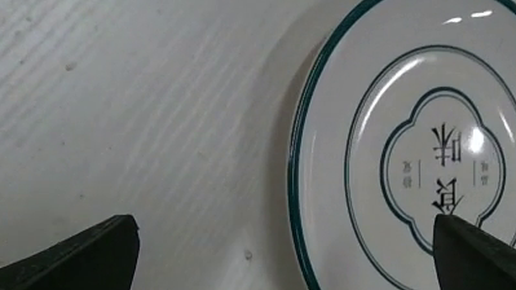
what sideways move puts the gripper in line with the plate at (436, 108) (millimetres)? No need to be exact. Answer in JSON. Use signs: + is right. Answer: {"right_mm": 66}
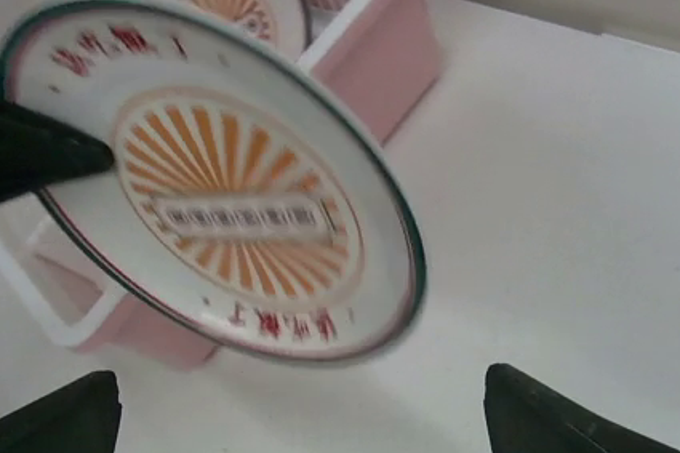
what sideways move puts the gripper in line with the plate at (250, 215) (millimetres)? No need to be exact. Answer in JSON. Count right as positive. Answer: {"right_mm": -24}
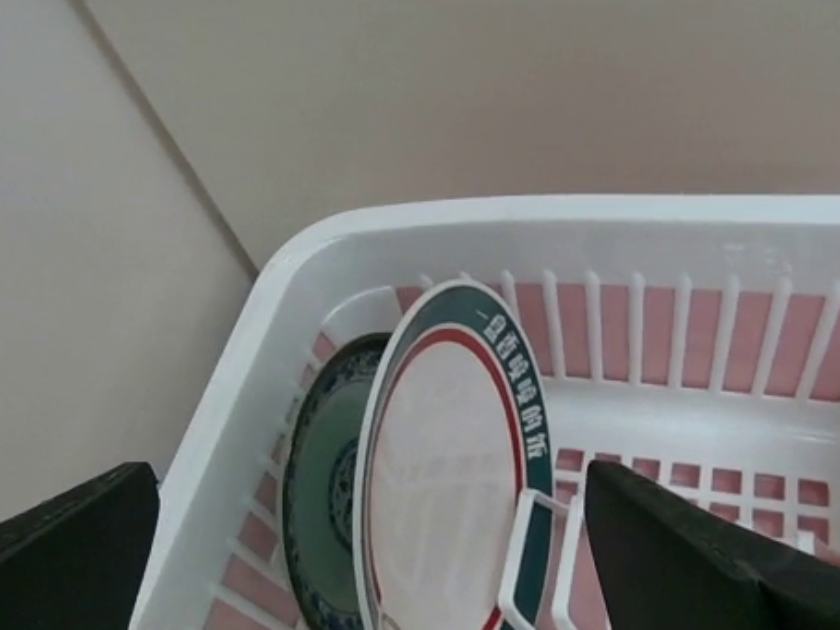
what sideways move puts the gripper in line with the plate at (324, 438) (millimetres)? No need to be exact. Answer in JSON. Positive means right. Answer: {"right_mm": -23}
